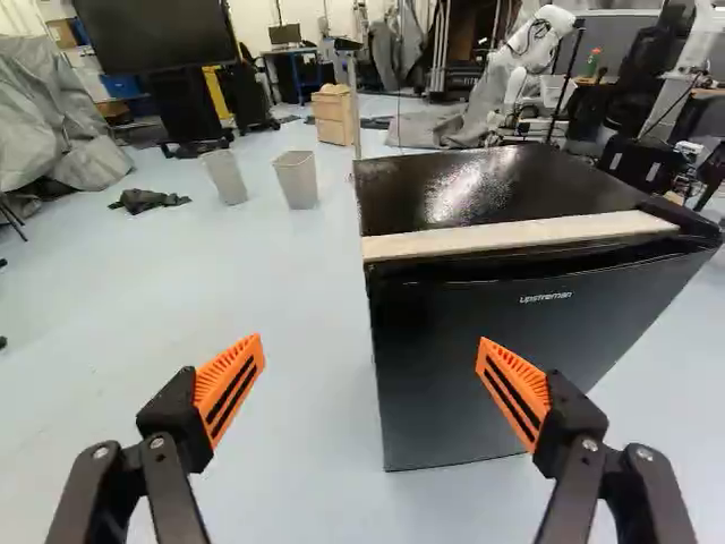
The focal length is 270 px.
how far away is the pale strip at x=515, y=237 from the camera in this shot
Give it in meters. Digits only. 0.352
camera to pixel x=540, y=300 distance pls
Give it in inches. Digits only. 14.3
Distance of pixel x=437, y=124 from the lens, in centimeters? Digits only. 361.0
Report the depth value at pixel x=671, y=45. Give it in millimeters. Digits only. 1525
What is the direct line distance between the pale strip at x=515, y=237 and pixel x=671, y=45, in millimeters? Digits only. 2434
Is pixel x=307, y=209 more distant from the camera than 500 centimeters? no
